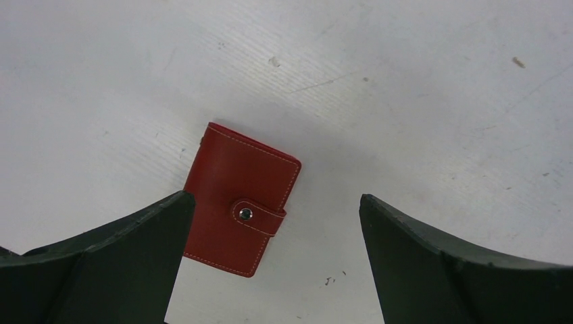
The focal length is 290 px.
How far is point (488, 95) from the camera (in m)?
0.23
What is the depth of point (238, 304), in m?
0.26
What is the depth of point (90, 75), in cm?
21.8
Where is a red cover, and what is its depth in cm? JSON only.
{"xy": [243, 175], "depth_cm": 22.1}
